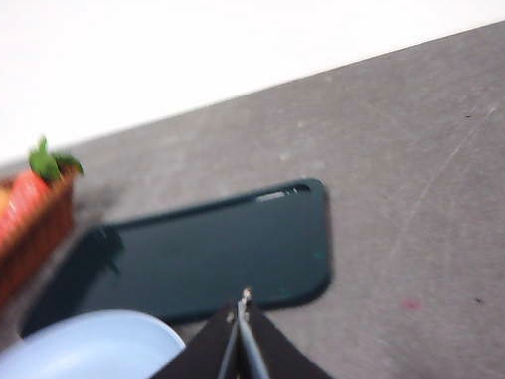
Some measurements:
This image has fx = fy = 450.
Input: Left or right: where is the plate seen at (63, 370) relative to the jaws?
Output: Easy: left.
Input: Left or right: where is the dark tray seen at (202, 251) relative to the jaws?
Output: Easy: left.
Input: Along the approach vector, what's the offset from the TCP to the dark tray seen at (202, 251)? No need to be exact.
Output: Around 10 inches forward.
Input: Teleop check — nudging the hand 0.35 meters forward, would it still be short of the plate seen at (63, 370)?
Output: No.
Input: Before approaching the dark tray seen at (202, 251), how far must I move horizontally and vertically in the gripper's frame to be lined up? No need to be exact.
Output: Shift 1 inch left and 4 inches down.
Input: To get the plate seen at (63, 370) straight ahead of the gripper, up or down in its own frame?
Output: It's down.
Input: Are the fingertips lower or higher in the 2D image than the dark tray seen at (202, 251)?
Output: The fingertips are lower in the 2D image.
